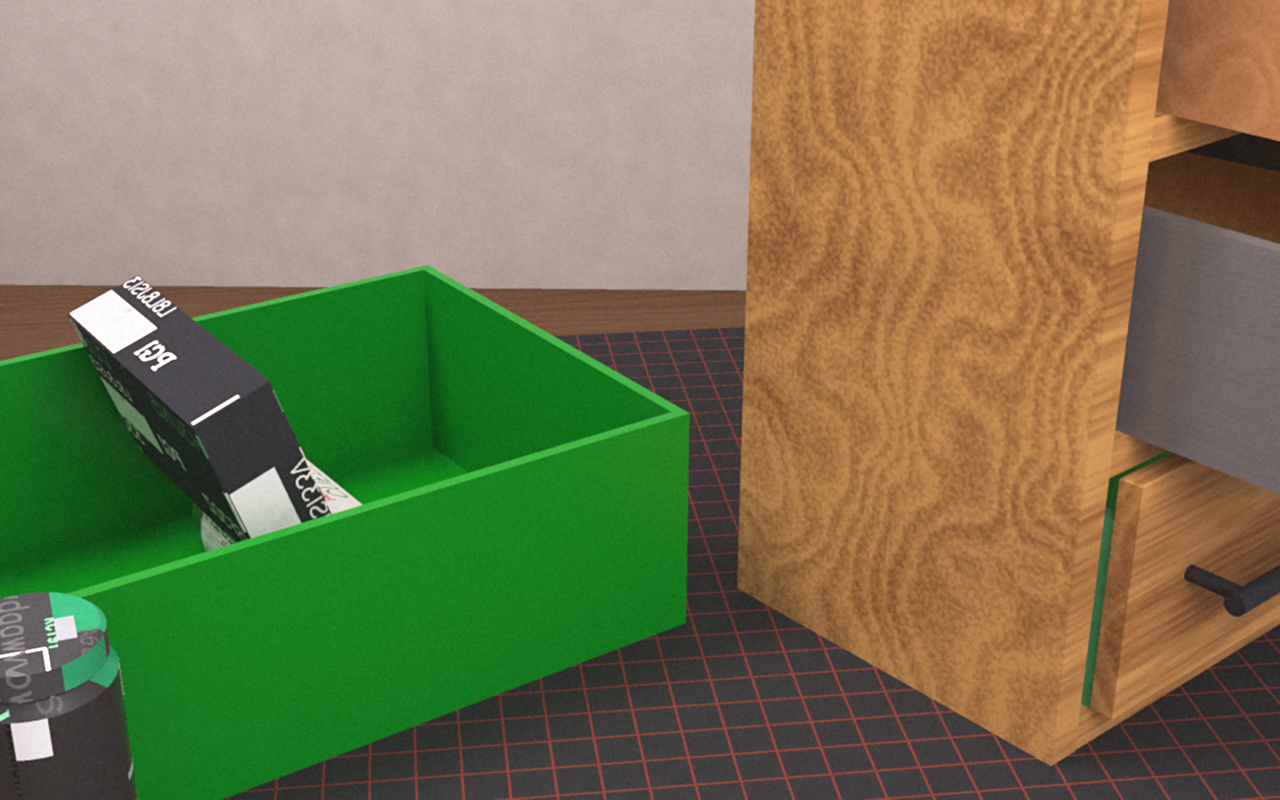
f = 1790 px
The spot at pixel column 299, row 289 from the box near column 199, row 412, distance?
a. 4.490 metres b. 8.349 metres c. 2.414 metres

c

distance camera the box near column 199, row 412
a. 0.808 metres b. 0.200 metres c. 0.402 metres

a

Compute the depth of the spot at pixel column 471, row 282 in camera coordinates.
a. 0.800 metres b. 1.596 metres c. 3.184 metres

c

